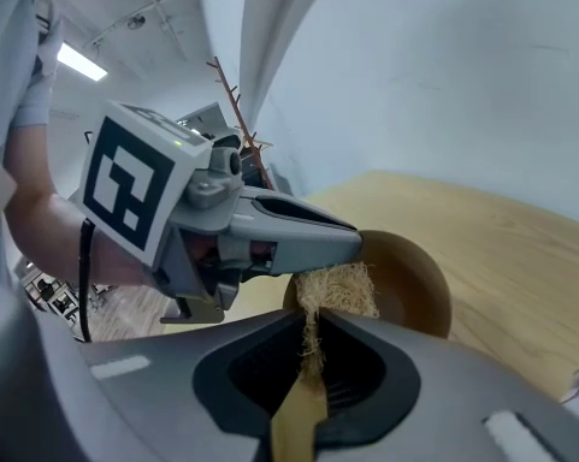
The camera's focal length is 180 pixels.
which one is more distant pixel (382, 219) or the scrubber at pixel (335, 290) Pixel (382, 219).
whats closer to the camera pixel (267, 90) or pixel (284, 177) Pixel (267, 90).
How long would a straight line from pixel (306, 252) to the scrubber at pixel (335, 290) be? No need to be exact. Approximately 3 cm.
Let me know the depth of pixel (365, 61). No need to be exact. Approximately 31 cm.
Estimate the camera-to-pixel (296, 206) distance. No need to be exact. Approximately 16 cm.
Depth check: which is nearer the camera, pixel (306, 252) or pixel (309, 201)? Pixel (306, 252).
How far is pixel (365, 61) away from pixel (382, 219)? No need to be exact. Approximately 40 cm.
